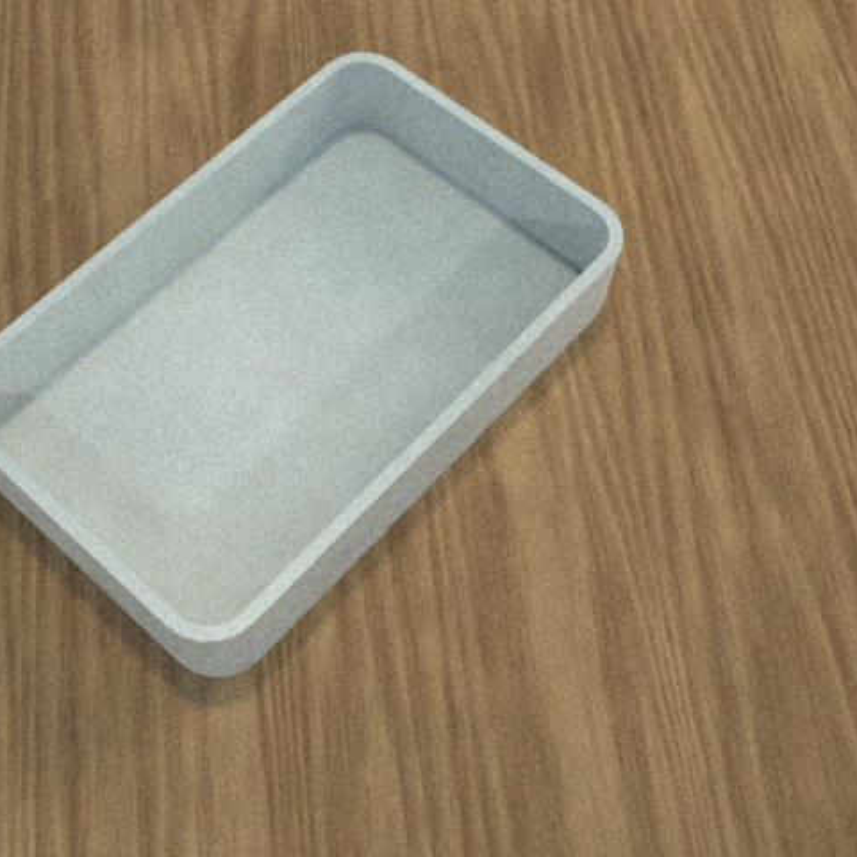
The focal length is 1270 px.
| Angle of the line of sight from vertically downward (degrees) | 28° |
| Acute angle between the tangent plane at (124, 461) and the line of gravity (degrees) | 90° |
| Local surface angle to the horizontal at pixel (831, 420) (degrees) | 0° |
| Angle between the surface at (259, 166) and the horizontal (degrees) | 90° |
